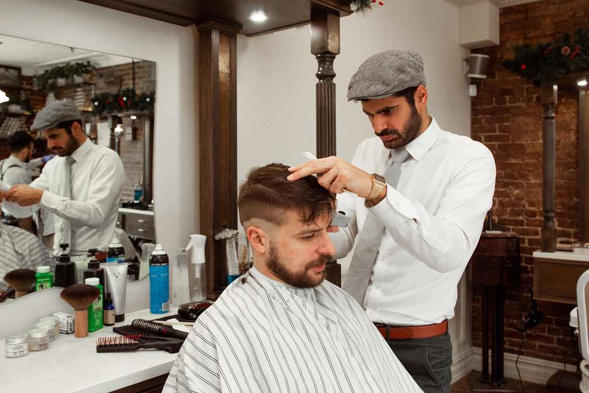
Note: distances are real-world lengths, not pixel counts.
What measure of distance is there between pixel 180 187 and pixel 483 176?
4.16 ft

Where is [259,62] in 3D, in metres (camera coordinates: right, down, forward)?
(-0.17, -0.65, 2.70)

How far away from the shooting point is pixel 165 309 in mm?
2205

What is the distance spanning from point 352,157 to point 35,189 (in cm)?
196

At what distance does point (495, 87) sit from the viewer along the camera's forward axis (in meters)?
4.63

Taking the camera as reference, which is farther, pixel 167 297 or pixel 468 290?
pixel 468 290

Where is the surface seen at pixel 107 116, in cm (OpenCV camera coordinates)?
(-72, -31, 213)

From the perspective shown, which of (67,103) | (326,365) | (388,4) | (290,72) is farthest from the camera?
(388,4)

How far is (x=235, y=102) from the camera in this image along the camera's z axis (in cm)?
243

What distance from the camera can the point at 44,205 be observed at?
1.97 m

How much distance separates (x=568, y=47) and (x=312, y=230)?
3.19 meters

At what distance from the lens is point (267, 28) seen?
2.49 m

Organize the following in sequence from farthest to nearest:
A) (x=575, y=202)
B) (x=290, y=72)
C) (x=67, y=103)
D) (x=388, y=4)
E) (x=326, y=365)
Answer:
(x=575, y=202) > (x=388, y=4) > (x=290, y=72) > (x=67, y=103) > (x=326, y=365)

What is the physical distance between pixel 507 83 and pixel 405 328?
3.43 metres

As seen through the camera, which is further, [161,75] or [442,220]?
[161,75]

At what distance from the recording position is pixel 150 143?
2.27 metres

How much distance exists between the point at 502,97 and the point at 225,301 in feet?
12.8

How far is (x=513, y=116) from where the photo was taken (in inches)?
179

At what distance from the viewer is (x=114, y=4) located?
206cm

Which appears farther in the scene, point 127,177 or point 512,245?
point 512,245

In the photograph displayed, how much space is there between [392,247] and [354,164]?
41 cm

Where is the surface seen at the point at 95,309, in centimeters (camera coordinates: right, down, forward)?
(-69, 40, 195)

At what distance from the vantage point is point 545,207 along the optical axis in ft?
13.2
